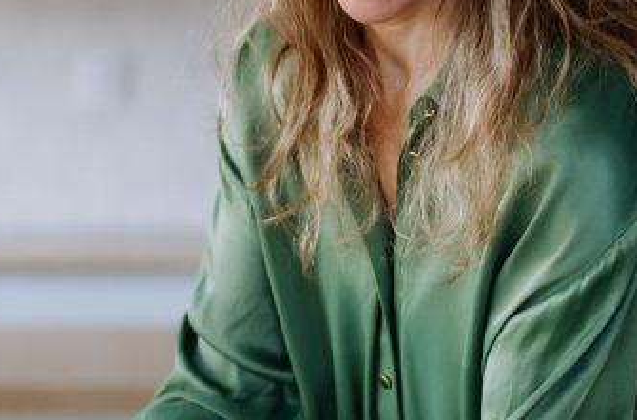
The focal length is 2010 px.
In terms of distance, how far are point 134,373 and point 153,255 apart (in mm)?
1760

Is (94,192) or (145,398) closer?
(145,398)

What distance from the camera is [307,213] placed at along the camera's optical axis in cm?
179

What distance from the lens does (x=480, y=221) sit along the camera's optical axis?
1623mm

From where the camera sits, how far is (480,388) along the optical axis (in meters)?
1.68

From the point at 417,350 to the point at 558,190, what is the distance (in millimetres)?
220

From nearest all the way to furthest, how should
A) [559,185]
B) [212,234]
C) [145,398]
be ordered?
[559,185] → [212,234] → [145,398]

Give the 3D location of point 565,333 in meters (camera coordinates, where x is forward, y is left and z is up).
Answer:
(1.55, -0.19, -0.10)

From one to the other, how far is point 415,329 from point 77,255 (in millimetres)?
3042

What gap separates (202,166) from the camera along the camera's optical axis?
208 inches

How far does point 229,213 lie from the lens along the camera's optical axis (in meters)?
1.85

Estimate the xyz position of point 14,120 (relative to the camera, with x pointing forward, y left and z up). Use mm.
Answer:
(5255, 799, 235)

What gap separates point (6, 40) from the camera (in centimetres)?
524

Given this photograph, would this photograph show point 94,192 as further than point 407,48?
Yes

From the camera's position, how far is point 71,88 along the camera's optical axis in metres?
5.26

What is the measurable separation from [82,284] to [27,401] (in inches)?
71.4

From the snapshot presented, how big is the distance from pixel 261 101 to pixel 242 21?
0.34 feet

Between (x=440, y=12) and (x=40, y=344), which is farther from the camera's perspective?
(x=40, y=344)

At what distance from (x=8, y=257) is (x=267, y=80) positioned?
293 centimetres

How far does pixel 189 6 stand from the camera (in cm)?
524

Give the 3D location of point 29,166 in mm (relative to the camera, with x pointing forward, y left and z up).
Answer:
(5259, 760, 115)

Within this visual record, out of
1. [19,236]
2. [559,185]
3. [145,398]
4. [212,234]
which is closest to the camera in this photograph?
[559,185]

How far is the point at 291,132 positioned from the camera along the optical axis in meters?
1.80
